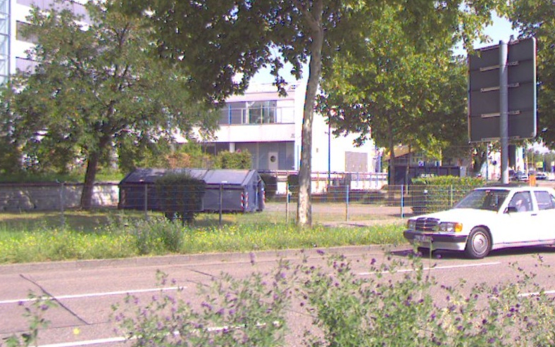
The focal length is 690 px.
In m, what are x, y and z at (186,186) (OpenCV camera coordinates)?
(-2.98, 0.41, 23.41)

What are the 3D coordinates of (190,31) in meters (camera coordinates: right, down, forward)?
(-2.03, -3.22, 16.44)

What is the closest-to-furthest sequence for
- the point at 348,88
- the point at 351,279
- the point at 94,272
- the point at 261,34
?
the point at 351,279, the point at 94,272, the point at 261,34, the point at 348,88

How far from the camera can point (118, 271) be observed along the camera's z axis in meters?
10.7

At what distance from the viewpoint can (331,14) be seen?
57.1 ft

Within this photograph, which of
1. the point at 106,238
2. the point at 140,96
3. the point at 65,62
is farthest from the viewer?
the point at 65,62

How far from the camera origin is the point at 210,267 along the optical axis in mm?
11046

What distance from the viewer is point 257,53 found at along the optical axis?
67.9 ft

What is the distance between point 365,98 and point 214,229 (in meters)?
30.1

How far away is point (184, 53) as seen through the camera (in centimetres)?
1725

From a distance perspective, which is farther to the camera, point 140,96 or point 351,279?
point 140,96

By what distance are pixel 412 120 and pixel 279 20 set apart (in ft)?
91.5

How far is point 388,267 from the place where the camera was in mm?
10848

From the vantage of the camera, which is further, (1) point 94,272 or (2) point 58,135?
(2) point 58,135

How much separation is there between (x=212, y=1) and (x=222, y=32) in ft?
13.7

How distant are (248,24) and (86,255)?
8.09 meters

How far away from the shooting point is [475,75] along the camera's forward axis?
66.7 feet

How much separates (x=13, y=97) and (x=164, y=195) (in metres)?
8.61

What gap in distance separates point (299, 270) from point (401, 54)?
100 ft

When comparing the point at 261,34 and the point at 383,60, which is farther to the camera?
the point at 383,60

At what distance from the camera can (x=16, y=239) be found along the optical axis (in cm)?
1227

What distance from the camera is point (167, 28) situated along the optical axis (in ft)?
50.6

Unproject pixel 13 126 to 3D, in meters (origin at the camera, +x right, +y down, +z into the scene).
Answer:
(-10.23, -1.77, 27.73)
